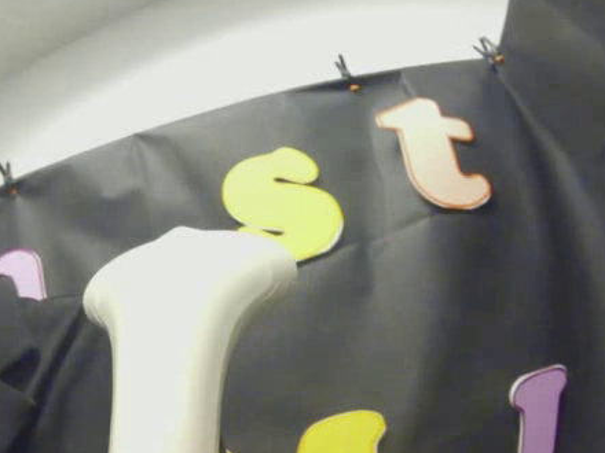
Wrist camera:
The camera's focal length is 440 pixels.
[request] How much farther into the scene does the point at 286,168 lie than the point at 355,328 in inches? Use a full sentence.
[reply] Along the viewing axis, the point at 286,168 lies beyond the point at 355,328 by 5.5 inches.
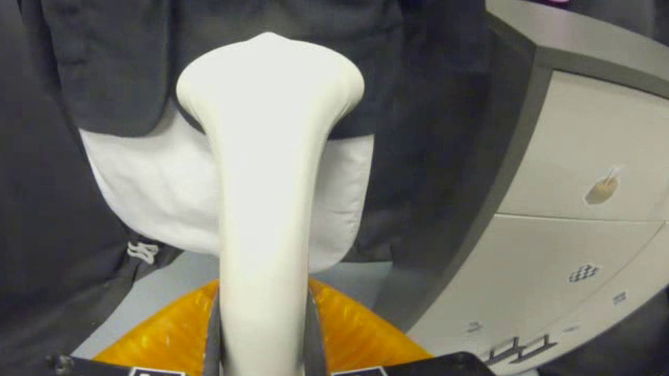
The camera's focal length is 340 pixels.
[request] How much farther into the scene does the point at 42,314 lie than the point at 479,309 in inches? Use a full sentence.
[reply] Along the viewing axis, the point at 42,314 lies beyond the point at 479,309 by 19.0 inches.
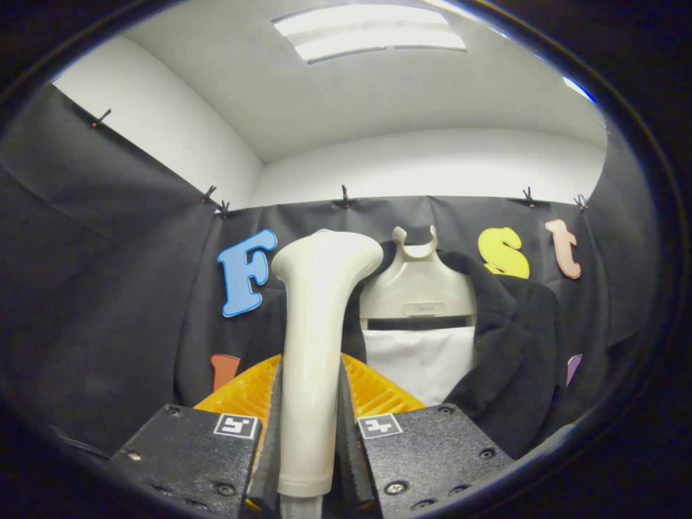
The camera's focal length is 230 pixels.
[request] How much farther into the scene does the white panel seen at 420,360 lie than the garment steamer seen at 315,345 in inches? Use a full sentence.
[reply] Along the viewing axis, the white panel seen at 420,360 lies beyond the garment steamer seen at 315,345 by 3.1 inches.
